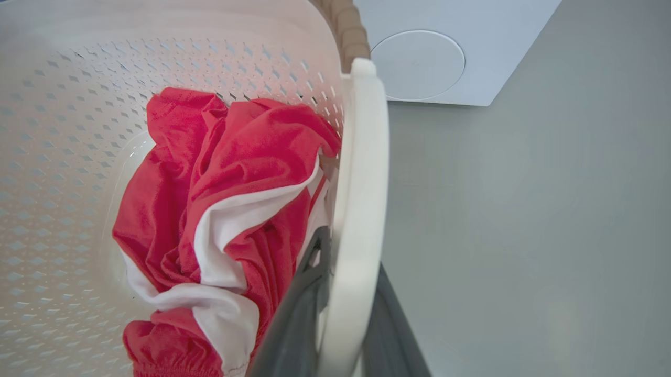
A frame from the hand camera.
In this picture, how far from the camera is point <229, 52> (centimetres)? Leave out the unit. 17
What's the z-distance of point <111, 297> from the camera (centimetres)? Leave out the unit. 22
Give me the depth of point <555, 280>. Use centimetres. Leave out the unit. 19
